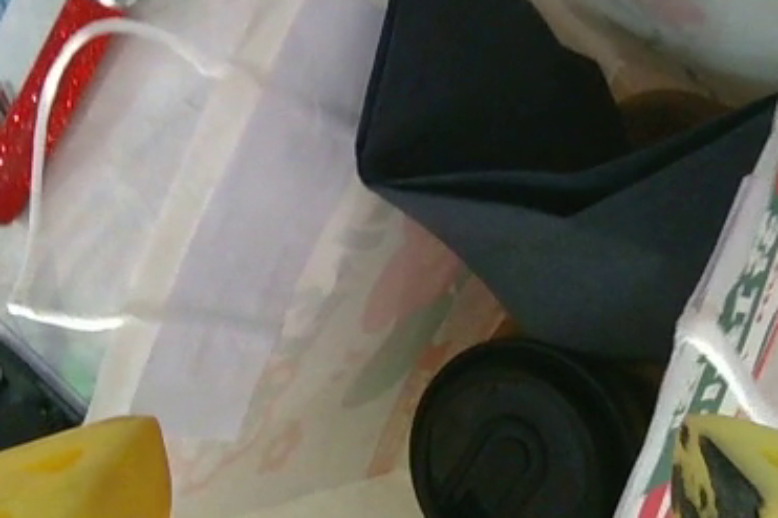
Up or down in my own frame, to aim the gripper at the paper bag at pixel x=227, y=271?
down
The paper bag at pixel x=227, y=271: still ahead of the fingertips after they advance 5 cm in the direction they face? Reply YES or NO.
YES
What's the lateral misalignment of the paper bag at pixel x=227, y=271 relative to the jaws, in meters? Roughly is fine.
left 0.05
